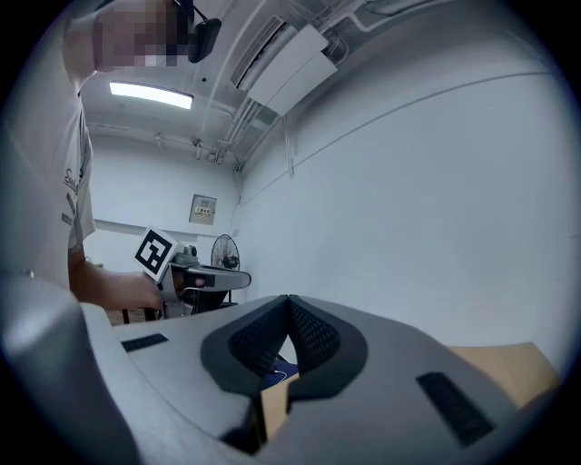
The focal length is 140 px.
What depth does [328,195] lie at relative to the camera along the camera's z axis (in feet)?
3.450

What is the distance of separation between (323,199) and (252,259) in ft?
4.528

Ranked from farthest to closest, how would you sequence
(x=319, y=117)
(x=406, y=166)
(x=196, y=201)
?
(x=196, y=201) → (x=319, y=117) → (x=406, y=166)

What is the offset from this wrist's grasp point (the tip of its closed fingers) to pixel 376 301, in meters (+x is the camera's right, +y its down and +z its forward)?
(0.488, 0.357, 0.544)

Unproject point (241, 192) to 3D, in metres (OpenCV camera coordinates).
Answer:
(-1.079, -0.768, 2.786)

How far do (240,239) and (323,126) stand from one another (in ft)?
7.181

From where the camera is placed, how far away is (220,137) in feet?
6.837

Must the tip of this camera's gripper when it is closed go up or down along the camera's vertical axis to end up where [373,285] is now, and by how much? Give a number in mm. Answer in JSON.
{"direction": "down", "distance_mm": 274}

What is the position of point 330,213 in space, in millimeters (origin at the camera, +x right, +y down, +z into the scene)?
(300, -113, 1012)

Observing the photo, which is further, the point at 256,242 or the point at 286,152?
the point at 256,242

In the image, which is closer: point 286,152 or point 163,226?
point 286,152

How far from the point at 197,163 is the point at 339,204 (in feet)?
9.822

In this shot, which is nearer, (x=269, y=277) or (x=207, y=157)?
(x=269, y=277)

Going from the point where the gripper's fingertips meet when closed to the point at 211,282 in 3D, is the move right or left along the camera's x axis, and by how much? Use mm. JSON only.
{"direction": "left", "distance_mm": 116}

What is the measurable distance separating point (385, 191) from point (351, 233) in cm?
33.9

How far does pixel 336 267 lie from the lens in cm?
91.0

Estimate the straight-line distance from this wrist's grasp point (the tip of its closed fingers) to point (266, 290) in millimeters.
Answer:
1650

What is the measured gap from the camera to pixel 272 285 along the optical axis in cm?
148.1

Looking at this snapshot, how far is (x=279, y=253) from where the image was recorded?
1463 mm

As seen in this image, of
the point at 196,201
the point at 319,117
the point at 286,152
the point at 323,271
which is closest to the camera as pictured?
the point at 323,271

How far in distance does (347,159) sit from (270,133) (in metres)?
1.718

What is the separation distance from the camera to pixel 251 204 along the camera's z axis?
226.2 centimetres

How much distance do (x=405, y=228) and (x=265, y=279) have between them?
1.508 meters

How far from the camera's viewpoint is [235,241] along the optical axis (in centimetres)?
264.2

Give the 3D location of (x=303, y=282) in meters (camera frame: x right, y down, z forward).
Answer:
(0.106, 0.467, 1.131)

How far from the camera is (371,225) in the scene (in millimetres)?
754

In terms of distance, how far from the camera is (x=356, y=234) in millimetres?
827
